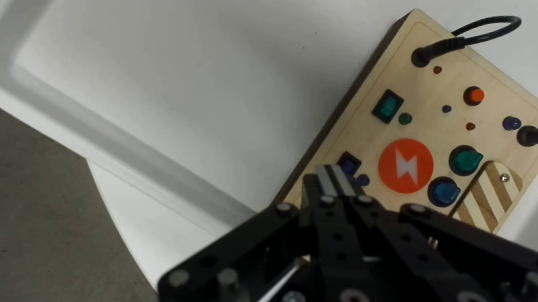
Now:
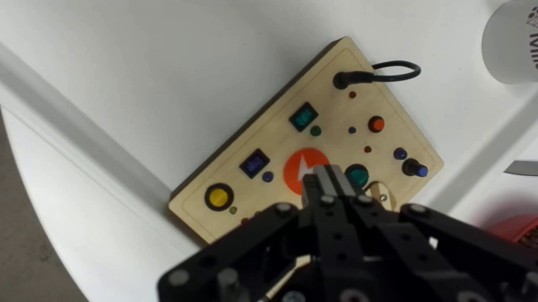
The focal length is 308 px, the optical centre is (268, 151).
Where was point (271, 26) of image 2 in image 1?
[327, 23]
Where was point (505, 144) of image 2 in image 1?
out of view
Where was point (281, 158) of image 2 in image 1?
[373, 157]
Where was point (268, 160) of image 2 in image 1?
[359, 162]
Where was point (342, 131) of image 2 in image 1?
[435, 113]
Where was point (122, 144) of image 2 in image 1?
[204, 177]
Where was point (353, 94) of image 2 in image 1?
[437, 68]
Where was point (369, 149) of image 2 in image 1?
[472, 126]
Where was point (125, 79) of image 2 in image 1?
[195, 112]
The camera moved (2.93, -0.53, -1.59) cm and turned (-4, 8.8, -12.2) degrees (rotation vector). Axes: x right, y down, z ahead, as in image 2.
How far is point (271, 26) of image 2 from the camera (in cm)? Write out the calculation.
In image 1: (327, 23)
Lens distortion: small
With the camera's turn undone = (327, 23) rotated by (4, -8.8, 12.2) degrees = (308, 11)
Parallax in x = 308 - 271 = 37 px
Pixels from centre = 308 - 268 = 40 px
Depth = (focal length * move right - pixels from centre * move ahead) / parallax = (308 * 2.93 - 40 * (-1.59)) / 37 = (902.44 - (-63.6)) / 37 = 966.04 / 37 = 26.1 cm
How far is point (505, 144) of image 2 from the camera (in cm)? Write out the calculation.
In image 1: out of view, so can't triangulate
Depth by eye: about 30.0 cm
